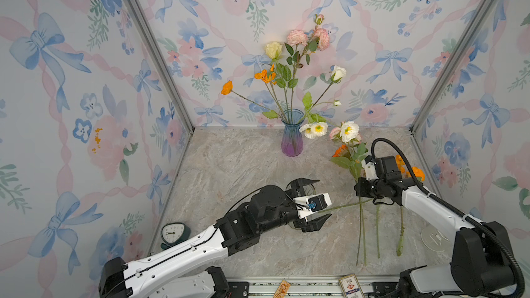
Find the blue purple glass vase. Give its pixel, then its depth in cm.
(292, 138), 104.7 cm
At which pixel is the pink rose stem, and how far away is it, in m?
(299, 46), 0.905 m
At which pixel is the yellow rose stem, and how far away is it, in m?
(274, 50), 0.893 m
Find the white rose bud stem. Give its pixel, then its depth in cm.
(338, 73), 83.6 cm
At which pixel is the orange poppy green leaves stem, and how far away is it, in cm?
(401, 238), 85.2 cm
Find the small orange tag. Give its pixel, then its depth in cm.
(283, 288), 75.9 cm
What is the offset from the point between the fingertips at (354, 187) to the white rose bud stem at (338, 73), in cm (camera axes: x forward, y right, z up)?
-7.3, -8.0, 42.0
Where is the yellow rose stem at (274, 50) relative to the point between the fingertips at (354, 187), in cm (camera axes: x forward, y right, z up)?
-1.6, -31.3, 52.5
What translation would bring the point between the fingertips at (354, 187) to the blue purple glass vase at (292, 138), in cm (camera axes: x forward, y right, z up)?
13.7, -24.0, 19.7
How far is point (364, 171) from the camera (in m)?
0.830
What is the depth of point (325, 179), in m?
1.044
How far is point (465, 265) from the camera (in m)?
0.442
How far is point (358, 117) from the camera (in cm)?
122.7
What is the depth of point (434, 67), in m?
1.004
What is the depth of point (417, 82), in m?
1.063
